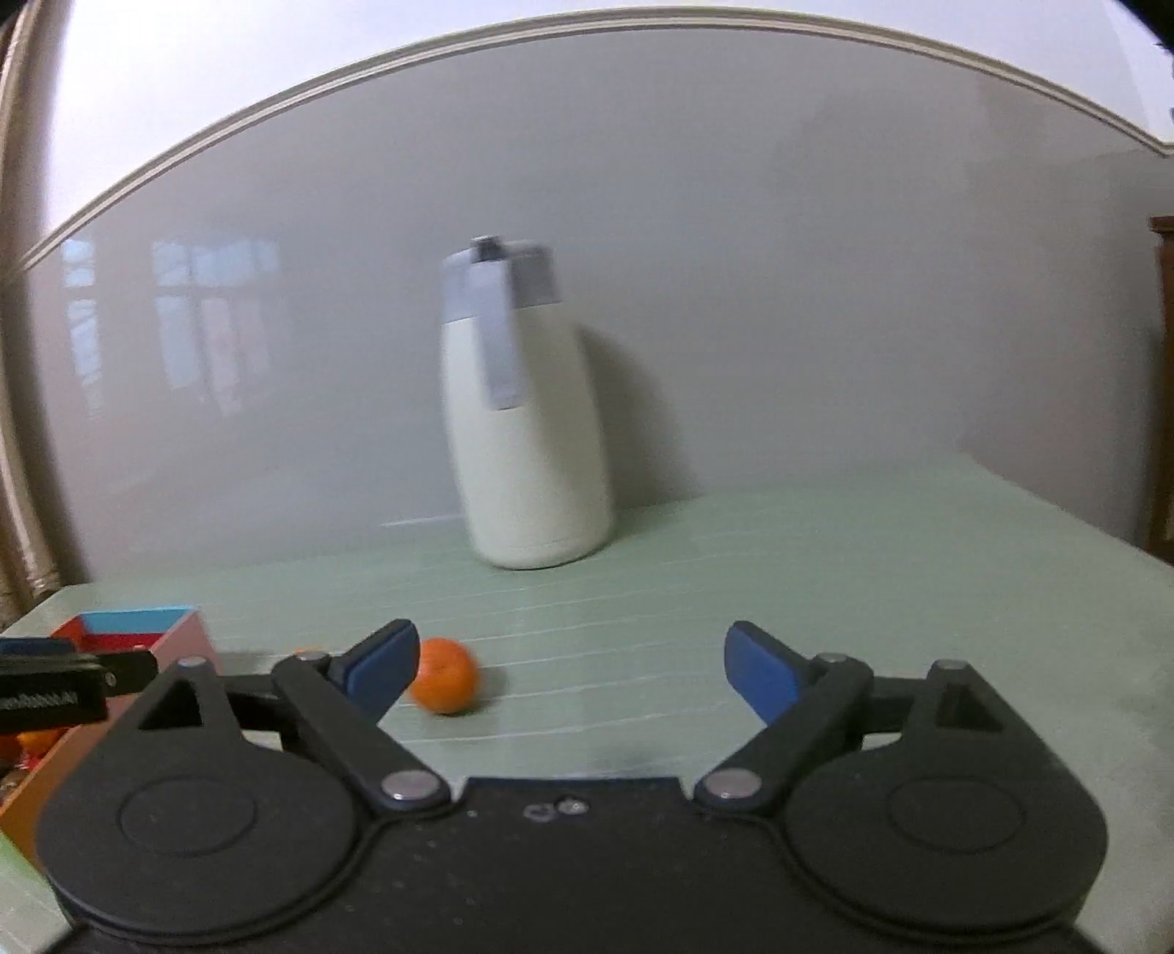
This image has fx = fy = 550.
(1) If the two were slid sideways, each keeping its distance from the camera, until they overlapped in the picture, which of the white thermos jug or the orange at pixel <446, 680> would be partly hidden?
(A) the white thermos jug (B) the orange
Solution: A
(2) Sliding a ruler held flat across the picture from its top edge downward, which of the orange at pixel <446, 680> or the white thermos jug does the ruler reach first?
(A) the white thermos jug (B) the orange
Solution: A
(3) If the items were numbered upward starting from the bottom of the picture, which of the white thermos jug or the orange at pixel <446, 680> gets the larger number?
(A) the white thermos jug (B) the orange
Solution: A
